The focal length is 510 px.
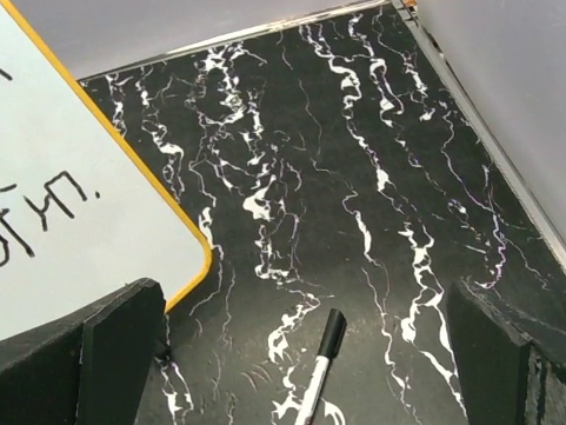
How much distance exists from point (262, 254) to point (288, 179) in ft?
0.303

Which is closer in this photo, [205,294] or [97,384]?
[97,384]

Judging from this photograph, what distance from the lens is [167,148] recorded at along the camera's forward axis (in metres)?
0.582

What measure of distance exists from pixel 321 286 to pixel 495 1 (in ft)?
1.029

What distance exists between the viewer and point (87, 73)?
2.330 feet

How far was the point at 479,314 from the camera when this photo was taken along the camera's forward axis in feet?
0.358

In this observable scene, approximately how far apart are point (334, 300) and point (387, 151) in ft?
0.584

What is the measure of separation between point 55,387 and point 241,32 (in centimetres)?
67.2

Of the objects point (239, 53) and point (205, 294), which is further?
point (239, 53)

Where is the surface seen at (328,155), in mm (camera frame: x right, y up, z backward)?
(49, 58, -532)

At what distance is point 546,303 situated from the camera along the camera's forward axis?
0.387 metres

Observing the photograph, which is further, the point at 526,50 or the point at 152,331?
the point at 526,50

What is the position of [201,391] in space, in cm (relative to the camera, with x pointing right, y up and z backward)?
(-6.2, -13.9, -39.8)

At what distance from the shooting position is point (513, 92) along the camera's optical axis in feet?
1.570

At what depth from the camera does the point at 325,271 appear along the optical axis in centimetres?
44.5

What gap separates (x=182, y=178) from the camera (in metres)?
0.547

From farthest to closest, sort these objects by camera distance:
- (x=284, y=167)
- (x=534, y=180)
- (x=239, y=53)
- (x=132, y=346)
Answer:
(x=239, y=53)
(x=284, y=167)
(x=534, y=180)
(x=132, y=346)

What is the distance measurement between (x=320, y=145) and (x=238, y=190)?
0.100 meters

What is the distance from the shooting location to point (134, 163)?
15.67 inches

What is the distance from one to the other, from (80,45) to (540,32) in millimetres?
559

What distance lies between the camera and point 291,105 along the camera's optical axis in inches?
23.32

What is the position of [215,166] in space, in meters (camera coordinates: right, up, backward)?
(-0.069, 0.048, -0.551)

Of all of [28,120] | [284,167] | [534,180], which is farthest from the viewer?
[284,167]
